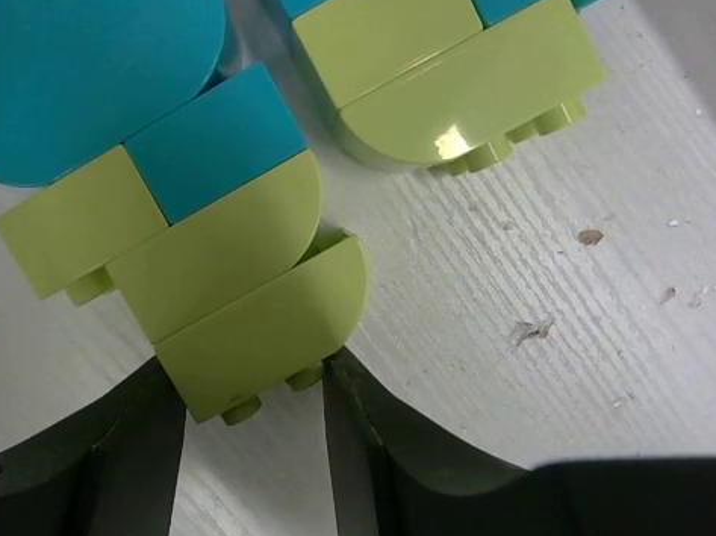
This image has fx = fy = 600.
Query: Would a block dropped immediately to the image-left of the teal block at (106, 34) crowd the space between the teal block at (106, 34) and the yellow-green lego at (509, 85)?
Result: no
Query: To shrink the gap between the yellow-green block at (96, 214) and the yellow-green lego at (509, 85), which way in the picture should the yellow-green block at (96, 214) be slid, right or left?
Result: right
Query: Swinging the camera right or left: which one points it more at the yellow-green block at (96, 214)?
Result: left
